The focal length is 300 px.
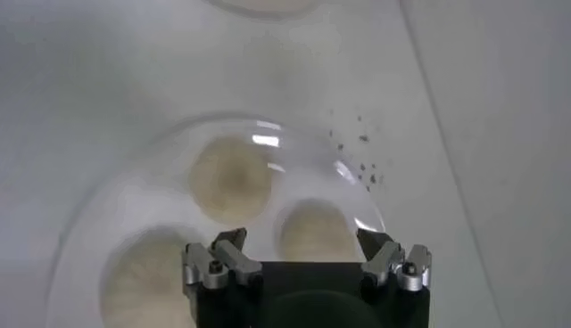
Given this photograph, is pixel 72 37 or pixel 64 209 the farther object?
pixel 72 37

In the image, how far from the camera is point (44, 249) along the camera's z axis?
0.247 metres

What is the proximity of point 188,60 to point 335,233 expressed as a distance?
26.0 cm

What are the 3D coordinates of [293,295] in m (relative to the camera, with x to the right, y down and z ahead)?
(0.002, 0.061, 0.140)

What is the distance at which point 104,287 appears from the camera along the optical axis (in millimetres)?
242

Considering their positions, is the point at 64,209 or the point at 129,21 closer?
the point at 64,209

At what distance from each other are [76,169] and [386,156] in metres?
0.358

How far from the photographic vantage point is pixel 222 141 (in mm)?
305

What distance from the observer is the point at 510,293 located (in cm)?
39.2

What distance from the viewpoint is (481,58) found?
40.2 centimetres

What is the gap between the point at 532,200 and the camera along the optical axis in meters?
0.359

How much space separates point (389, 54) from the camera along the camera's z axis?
1.513 feet

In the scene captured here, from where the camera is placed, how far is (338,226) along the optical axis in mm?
339

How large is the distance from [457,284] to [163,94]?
433 mm

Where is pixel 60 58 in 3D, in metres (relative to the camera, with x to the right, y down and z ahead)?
(-0.229, -0.109, 0.293)

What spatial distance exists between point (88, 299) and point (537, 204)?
1.573 ft

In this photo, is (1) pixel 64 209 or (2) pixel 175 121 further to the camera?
(2) pixel 175 121

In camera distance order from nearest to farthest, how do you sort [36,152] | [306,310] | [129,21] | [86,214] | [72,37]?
[306,310] < [86,214] < [36,152] < [72,37] < [129,21]

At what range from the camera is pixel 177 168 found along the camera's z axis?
11.22 inches

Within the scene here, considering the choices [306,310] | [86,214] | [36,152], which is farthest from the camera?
[36,152]

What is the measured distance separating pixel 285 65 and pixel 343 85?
0.087 meters

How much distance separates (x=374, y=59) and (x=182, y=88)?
0.934 feet

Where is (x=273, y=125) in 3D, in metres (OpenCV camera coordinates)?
(-0.017, -0.046, 0.324)
